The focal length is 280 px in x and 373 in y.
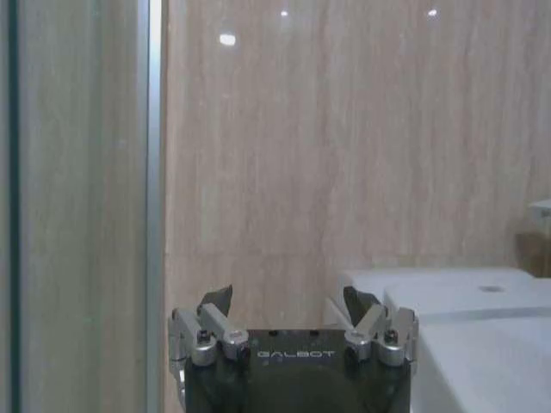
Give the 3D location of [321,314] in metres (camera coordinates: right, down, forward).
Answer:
(0.105, 0.190, 0.686)

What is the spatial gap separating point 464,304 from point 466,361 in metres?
0.108

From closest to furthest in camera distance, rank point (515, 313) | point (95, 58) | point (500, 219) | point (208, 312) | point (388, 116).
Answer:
point (208, 312) < point (515, 313) < point (95, 58) < point (388, 116) < point (500, 219)

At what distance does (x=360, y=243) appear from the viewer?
701 millimetres

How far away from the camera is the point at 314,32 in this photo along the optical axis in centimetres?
68.4

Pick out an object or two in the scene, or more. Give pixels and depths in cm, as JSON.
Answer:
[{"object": "toilet lid", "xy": [491, 344], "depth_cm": 37.7}]

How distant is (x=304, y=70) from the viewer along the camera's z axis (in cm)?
67.4

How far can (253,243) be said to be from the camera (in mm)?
658

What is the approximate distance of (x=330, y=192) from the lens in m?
0.685

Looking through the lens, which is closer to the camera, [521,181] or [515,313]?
[515,313]

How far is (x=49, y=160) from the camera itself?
1.814ft

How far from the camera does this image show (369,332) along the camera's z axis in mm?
140

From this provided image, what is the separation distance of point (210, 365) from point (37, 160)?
2.056ft

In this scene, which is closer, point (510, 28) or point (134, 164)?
point (134, 164)

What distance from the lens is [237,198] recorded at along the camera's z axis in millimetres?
653

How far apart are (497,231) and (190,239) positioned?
2.706ft

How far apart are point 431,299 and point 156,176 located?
0.551 meters

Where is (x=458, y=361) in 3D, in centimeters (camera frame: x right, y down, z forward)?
(22.9, 14.3, 35.2)
